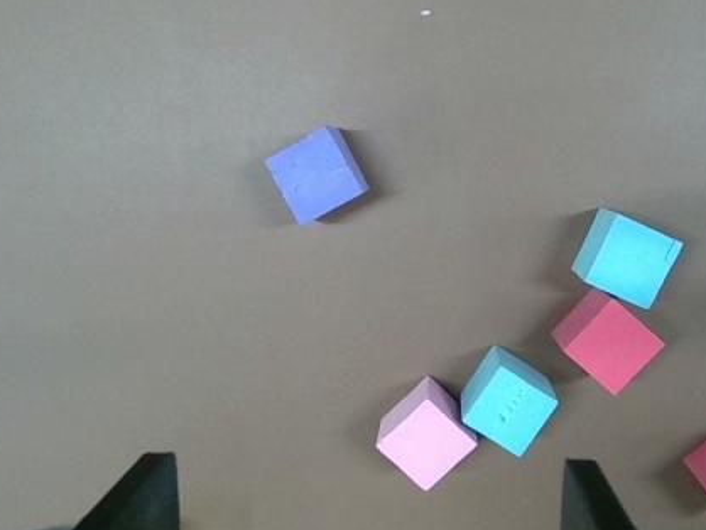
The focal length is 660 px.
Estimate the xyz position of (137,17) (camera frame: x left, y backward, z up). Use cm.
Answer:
(18.9, -58.9, 21.9)

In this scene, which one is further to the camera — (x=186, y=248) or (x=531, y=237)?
(x=186, y=248)

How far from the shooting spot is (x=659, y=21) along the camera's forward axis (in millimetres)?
532

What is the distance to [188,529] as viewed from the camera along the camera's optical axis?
668mm

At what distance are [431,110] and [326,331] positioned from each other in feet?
0.733

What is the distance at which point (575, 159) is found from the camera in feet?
1.842

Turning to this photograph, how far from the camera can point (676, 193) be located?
0.555 meters

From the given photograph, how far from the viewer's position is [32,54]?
606 millimetres

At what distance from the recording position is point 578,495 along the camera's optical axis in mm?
134

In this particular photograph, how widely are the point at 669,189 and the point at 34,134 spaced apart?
57.6 centimetres

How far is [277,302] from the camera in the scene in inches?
24.29

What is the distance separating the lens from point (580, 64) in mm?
547

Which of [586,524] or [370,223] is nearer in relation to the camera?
[586,524]

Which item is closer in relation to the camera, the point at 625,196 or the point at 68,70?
the point at 625,196

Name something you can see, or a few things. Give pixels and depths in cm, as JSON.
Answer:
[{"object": "pink block", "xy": [426, 431], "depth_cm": 55.7}]

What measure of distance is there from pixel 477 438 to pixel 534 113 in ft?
0.939

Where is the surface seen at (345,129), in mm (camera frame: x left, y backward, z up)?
(6, -582, 121)

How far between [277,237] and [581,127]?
0.949ft
